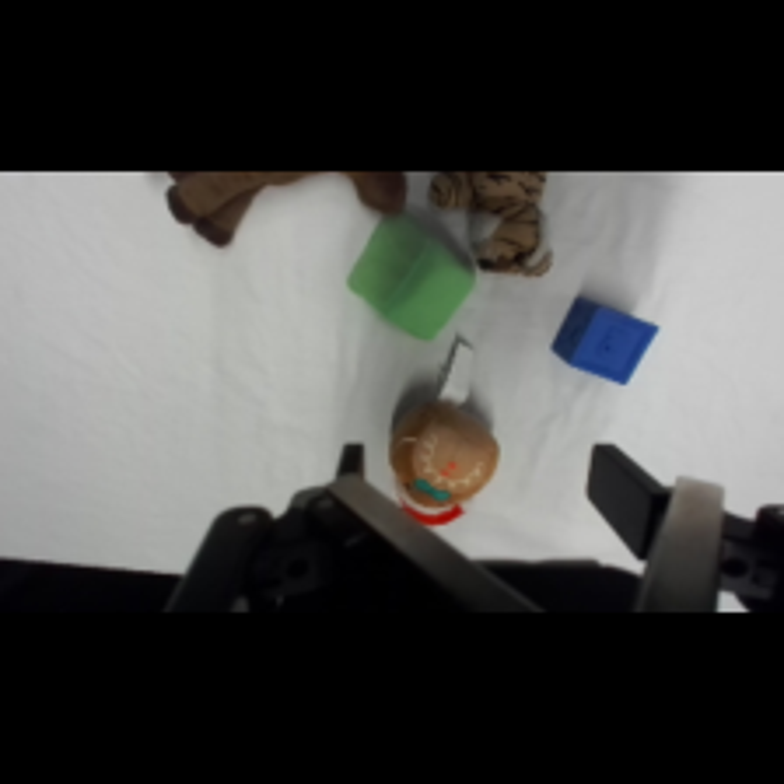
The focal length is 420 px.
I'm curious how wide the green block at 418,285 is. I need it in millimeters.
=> 97 millimetres
